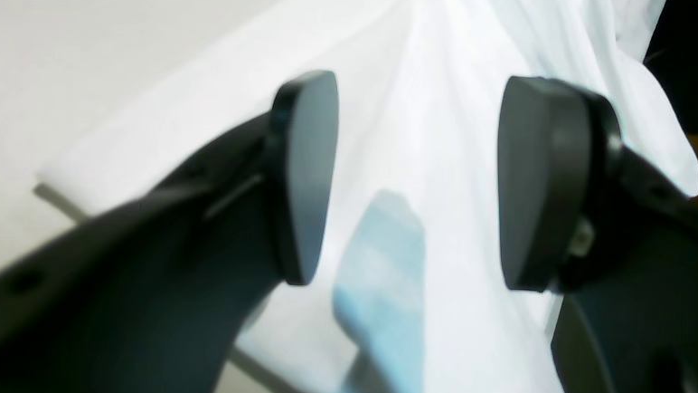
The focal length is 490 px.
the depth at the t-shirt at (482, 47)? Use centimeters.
18.7 cm

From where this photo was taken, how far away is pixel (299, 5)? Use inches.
6.8 in

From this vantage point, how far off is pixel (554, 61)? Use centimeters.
18.9 cm

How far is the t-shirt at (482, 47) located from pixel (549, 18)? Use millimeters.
31 mm

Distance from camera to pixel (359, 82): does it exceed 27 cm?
No

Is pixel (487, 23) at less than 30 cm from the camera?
Yes

